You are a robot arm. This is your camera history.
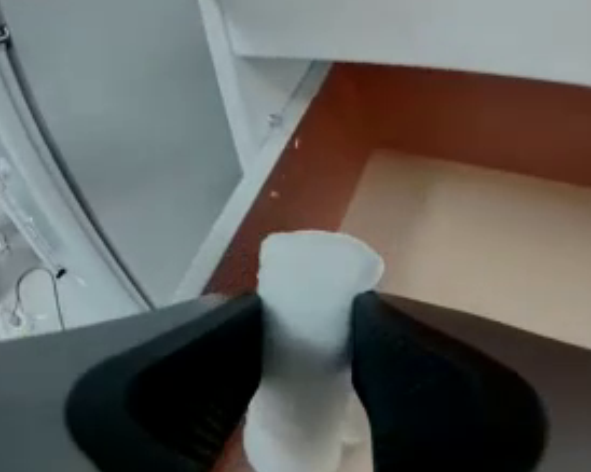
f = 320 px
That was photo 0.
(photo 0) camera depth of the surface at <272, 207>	14.9 cm
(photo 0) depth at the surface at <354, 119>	19.8 cm
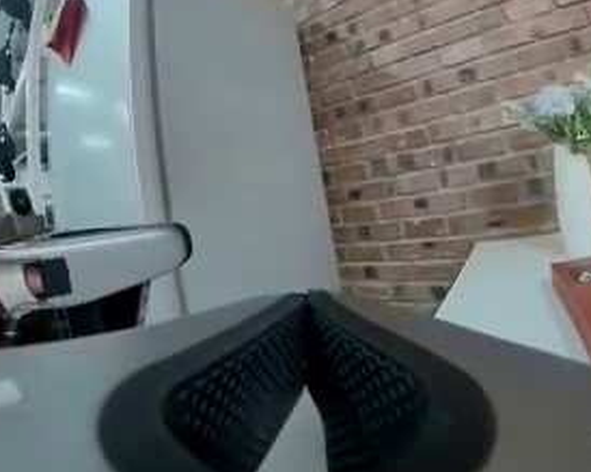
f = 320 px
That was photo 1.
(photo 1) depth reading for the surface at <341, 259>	102.3 cm
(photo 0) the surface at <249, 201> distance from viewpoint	13.6 cm
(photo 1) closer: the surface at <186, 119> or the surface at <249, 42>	The surface at <186, 119>
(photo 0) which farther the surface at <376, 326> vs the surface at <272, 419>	The surface at <272, 419>
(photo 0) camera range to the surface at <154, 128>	49.9 cm
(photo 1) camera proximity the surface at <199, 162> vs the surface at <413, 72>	The surface at <199, 162>
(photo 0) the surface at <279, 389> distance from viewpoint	11.6 cm
